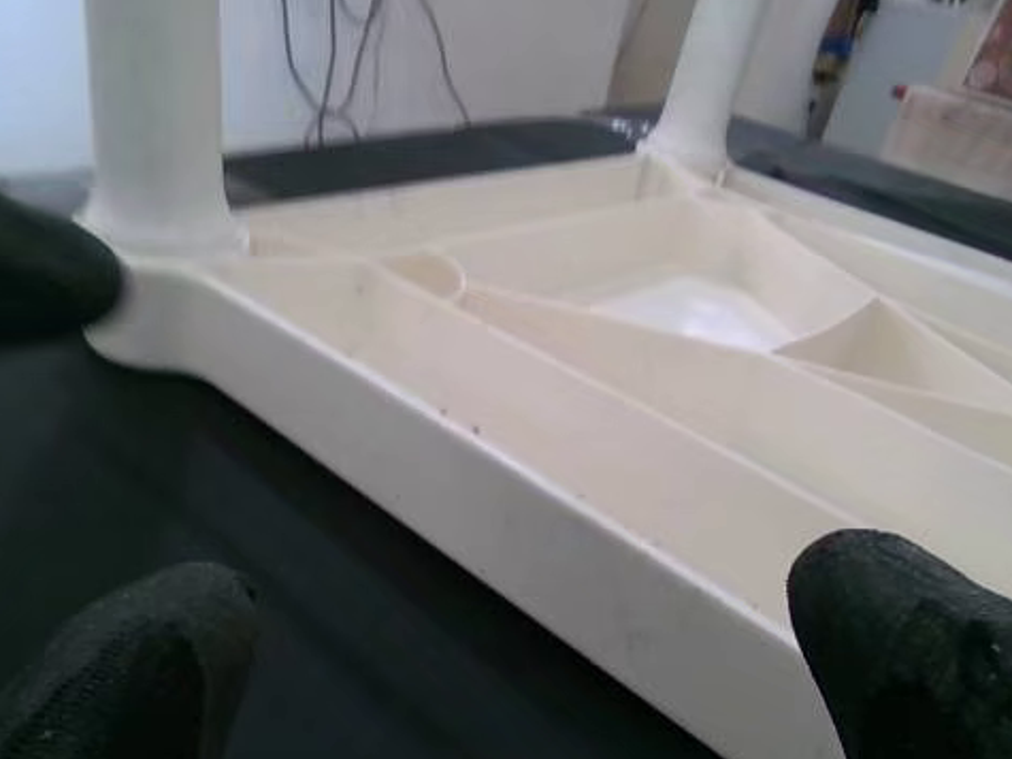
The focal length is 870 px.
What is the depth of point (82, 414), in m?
0.262
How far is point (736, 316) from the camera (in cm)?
38.6
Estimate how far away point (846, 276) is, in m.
0.356
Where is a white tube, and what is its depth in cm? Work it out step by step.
Position in the image: (158, 201)
Edges: (94, 119), (220, 119)
Size in pixels = 220 - 94 = 126 px
Real size ≈ 3.5 cm
Distance = focal length · real size / size in pixels = 870 · 3.5 / 126 = 24.2 cm
